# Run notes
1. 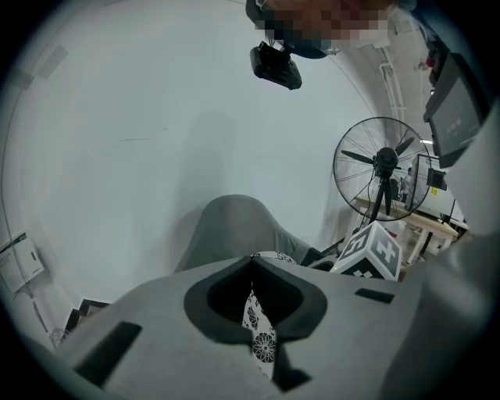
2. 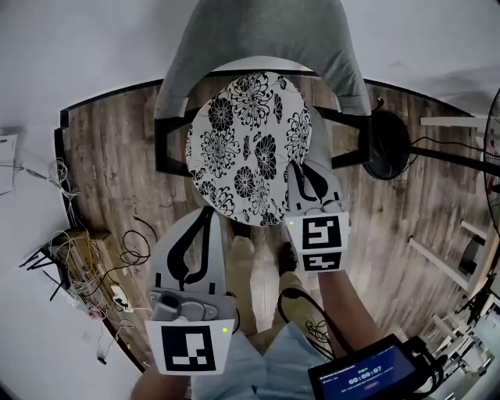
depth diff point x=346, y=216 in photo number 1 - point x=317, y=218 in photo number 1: 351 mm
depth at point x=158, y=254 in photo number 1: 437 mm
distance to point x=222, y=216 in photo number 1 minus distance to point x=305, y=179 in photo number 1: -309 mm
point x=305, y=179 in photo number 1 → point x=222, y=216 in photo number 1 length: 596 mm
